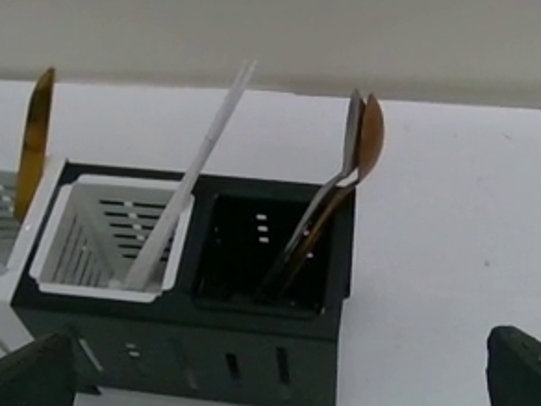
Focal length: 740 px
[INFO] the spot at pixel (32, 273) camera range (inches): 17
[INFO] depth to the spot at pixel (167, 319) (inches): 16
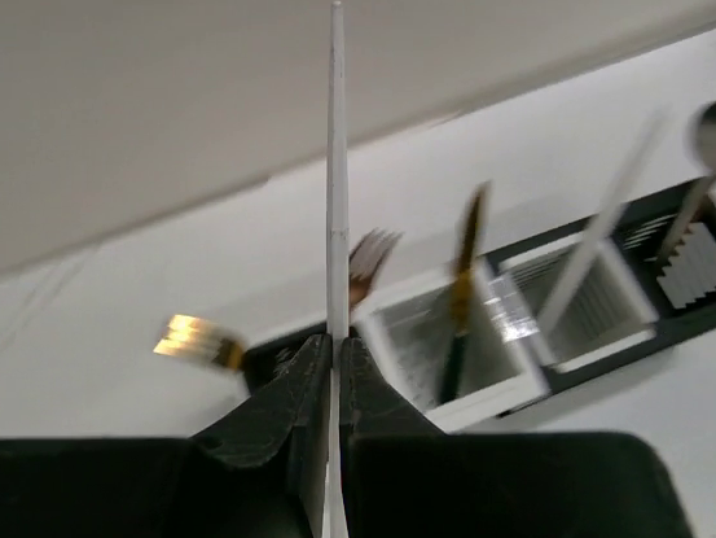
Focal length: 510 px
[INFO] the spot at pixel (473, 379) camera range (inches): 16
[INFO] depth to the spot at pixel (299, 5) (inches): 15
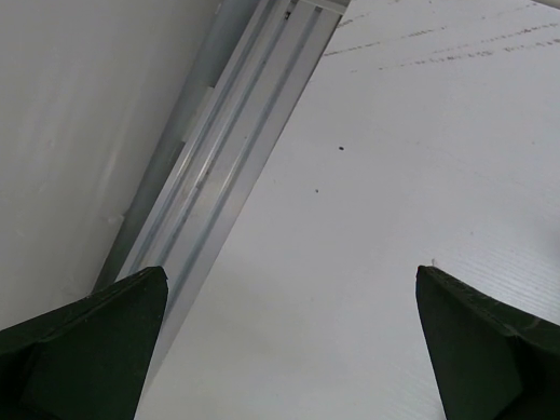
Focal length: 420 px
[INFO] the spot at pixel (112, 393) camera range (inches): 4
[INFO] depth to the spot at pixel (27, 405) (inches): 3
